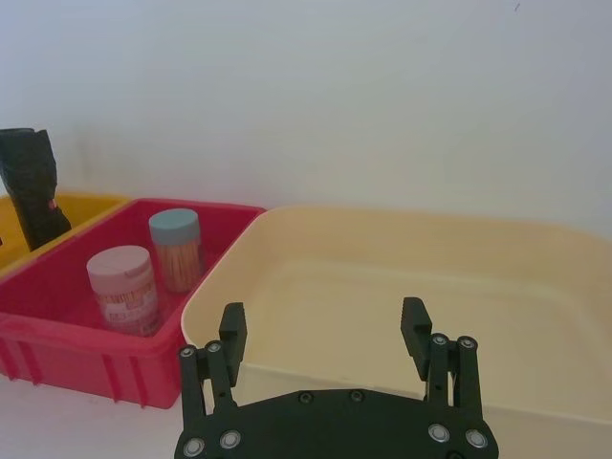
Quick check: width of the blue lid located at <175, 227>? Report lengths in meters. Roughly 0.047 m
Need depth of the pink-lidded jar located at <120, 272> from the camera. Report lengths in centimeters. Roughly 30.2 cm
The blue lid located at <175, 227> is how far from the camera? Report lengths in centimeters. Roughly 37.7 cm
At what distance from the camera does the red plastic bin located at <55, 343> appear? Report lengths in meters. Roughly 0.257 m
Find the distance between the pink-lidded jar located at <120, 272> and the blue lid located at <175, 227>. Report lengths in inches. Roughly 3.4 in
